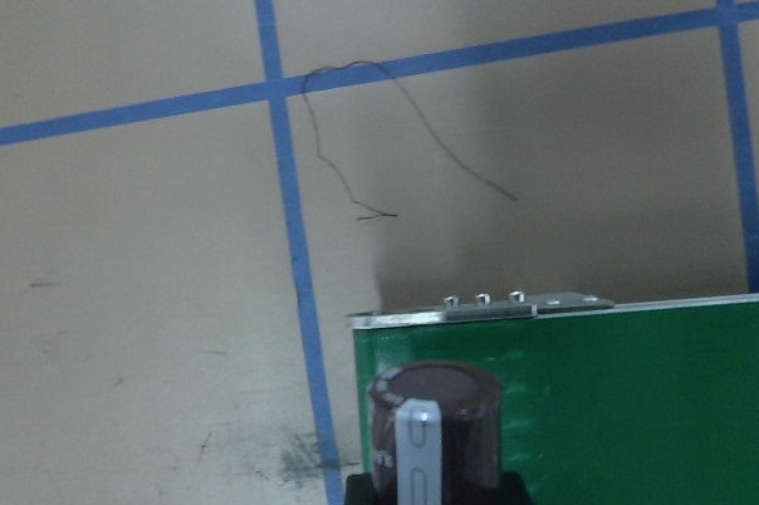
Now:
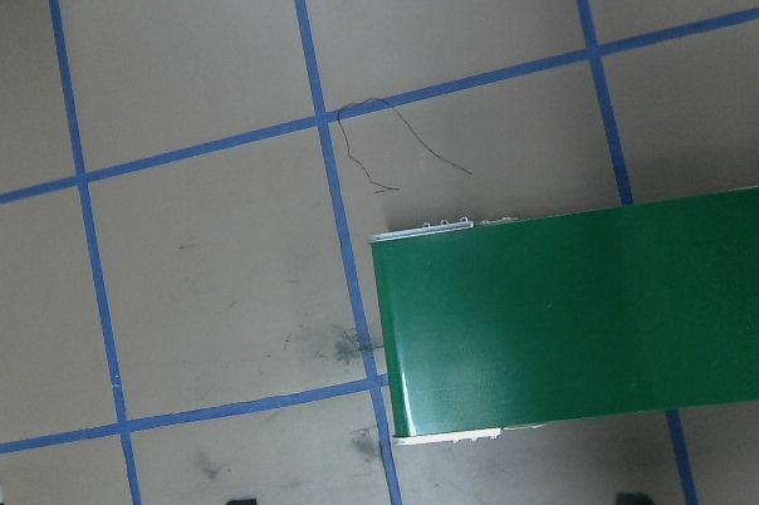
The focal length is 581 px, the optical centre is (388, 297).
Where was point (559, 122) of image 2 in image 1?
[664, 127]
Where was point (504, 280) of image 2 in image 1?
[583, 410]
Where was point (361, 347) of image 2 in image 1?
[322, 462]
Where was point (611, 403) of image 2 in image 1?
out of view
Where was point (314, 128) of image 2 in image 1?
[263, 104]
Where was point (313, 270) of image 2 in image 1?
[251, 337]
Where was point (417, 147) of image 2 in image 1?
[431, 149]
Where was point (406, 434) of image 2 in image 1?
out of view
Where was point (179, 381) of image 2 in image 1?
[28, 497]
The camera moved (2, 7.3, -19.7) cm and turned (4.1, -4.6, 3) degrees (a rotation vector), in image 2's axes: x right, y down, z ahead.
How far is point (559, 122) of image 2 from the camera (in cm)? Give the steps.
Match in image 1: (664, 127)
Lens distortion: small
With the camera's turn undone = (664, 127) rotated by (-4.1, 4.6, -3) degrees = (709, 150)
Parallax in x = 709 - 559 = 150 px
Pixels from centre = 709 - 388 = 321 px
Depth = (focal length * move right - pixels from centre * move ahead) / parallax = (581 * 2 - 321 * (-19.7)) / 150 = (1162 - (-6323.7)) / 150 = 7485.7 / 150 = 49.9 cm
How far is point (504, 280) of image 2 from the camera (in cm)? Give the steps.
Match in image 1: (583, 410)
Lens distortion: small
With the camera's turn undone = (583, 410) rotated by (-4.1, 4.6, -3) degrees = (647, 446)
Parallax in y = 446 - 280 = 166 px
Pixels from centre = 446 - 297 = 149 px
Depth = (focal length * move down - pixels from centre * move ahead) / parallax = (581 * 7.3 - 149 * (-19.7)) / 166 = (4241.3 - (-2935.3)) / 166 = 7176.6 / 166 = 43.2 cm
